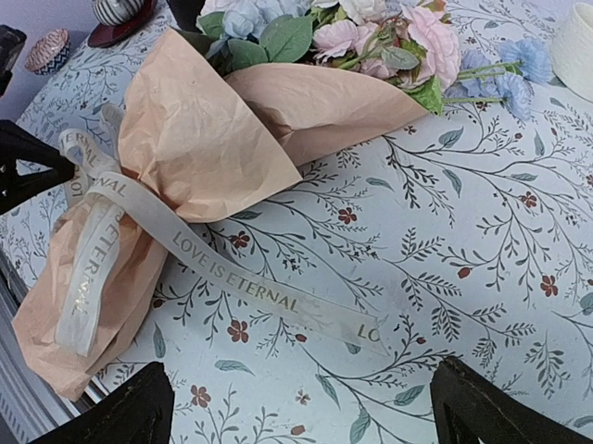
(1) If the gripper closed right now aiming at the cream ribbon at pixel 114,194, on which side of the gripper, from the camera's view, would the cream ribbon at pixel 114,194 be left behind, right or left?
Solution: left
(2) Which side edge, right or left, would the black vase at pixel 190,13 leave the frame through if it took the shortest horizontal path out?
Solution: left
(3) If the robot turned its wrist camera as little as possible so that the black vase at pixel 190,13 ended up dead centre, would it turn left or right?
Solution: left
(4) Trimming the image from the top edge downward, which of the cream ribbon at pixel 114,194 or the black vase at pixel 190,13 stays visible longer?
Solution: the cream ribbon
